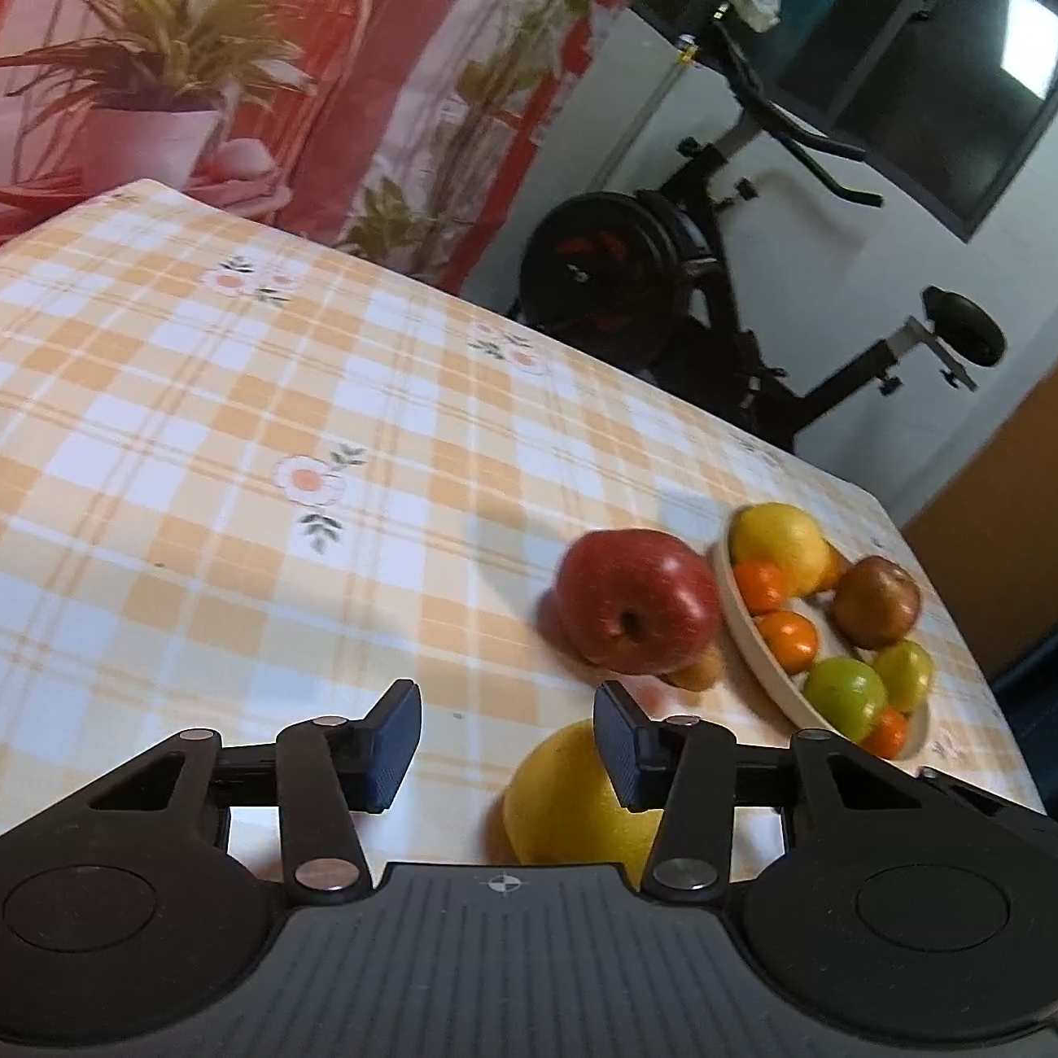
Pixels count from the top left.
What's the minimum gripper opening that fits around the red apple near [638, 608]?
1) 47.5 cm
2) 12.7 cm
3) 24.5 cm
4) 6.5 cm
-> 4
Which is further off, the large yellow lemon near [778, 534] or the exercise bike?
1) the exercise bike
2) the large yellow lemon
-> 1
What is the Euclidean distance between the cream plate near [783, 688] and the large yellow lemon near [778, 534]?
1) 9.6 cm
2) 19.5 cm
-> 1
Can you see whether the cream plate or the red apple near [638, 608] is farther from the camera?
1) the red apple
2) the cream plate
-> 2
